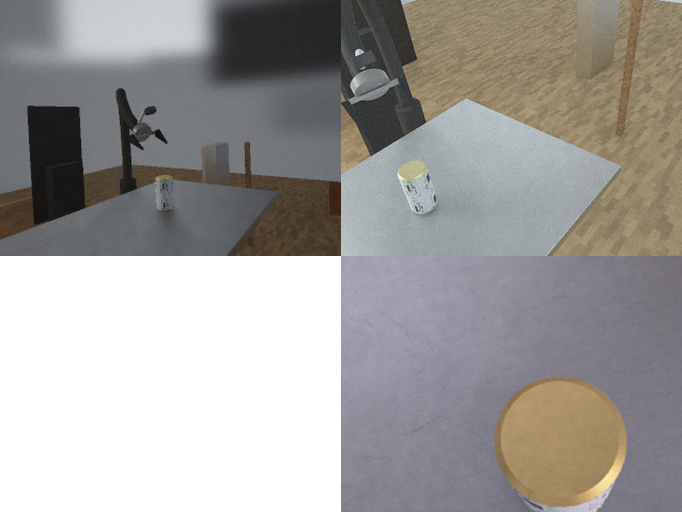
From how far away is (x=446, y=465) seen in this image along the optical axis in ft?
1.22

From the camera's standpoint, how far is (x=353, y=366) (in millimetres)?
408

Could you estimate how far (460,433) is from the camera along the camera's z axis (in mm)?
378

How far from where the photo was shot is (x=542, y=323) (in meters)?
0.40

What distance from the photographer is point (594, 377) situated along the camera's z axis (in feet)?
1.25

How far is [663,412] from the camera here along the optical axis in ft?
1.20
